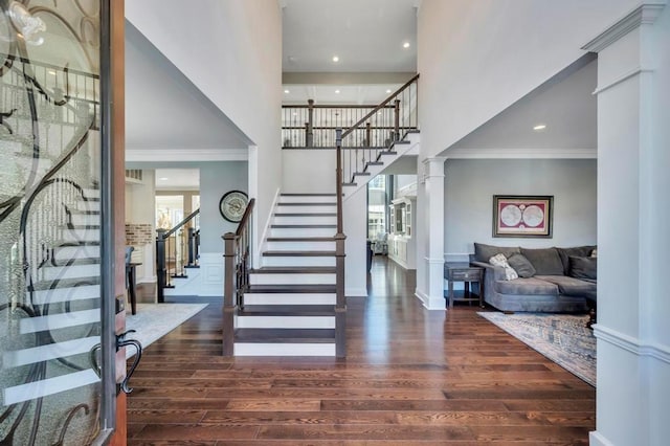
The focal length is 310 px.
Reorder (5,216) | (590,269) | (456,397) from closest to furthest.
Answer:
(5,216)
(456,397)
(590,269)

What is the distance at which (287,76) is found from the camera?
26.0 feet

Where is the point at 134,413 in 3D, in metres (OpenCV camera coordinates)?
(-1.43, 1.36, 2.19)

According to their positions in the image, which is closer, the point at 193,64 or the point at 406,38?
the point at 193,64

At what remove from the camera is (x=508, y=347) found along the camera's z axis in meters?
3.30

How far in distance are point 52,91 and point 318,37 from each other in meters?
6.69

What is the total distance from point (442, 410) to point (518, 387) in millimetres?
787

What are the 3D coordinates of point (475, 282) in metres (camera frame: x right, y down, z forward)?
(2.31, 0.97, 5.02)

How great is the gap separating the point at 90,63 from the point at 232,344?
2.72 metres

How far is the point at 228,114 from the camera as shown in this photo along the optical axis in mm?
2990

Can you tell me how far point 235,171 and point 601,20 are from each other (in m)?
5.16

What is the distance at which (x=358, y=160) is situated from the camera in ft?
20.9

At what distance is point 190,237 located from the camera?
6.04m

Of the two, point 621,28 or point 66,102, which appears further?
point 621,28

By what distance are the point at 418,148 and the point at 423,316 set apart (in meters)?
2.91

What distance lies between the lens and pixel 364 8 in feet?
18.8

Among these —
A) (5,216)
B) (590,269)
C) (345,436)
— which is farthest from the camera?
(590,269)

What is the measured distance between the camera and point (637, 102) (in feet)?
4.74

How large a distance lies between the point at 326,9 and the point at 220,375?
6.21 metres

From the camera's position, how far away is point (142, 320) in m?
4.18

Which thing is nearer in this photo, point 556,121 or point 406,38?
point 556,121

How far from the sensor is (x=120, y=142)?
1069 millimetres

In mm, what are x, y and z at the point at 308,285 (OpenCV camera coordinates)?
(-341, 796, 3914)
